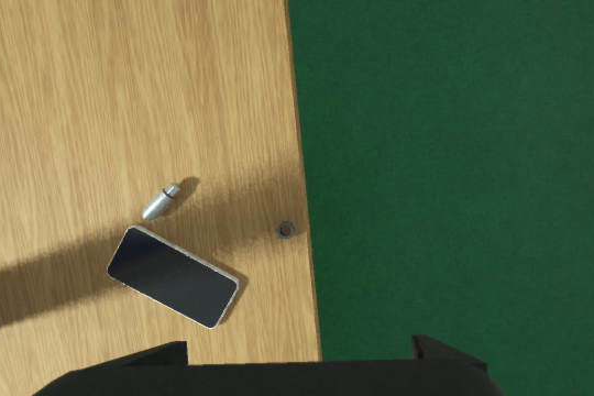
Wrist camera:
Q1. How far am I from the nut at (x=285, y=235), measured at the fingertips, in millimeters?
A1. 239 mm.

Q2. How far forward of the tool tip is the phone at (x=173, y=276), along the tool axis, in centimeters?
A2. 23.0 cm.

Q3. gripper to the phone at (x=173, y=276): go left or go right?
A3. Left.

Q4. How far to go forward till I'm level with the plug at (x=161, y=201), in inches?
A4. 8.6 in.

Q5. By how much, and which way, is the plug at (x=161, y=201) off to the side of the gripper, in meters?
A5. 0.186 m left.

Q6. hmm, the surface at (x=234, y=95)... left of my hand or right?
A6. Left.

